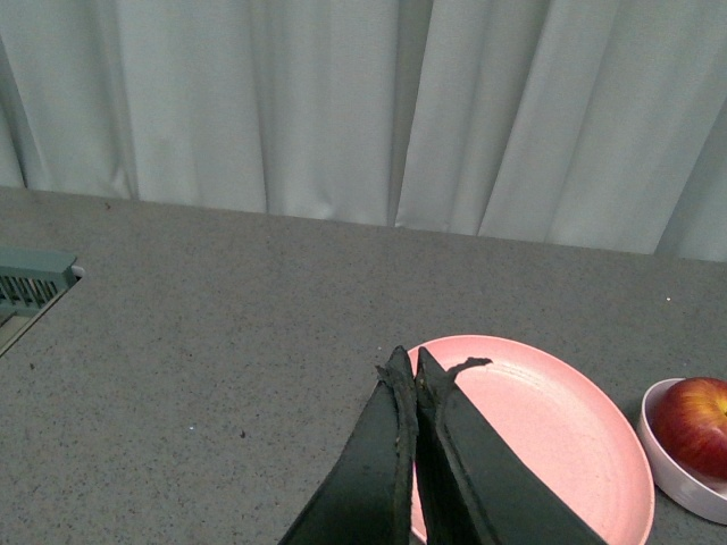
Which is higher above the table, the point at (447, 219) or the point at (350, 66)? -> the point at (350, 66)
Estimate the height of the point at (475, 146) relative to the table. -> 0.136 meters
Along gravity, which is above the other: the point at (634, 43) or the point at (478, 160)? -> the point at (634, 43)
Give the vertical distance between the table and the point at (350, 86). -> 0.199 meters
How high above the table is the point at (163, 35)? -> 0.240 meters
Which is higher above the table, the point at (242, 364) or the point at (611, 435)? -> the point at (611, 435)
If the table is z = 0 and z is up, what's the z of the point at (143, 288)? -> 0.000 meters
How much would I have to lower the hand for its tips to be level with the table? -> 0.268 meters
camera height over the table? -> 0.342 meters
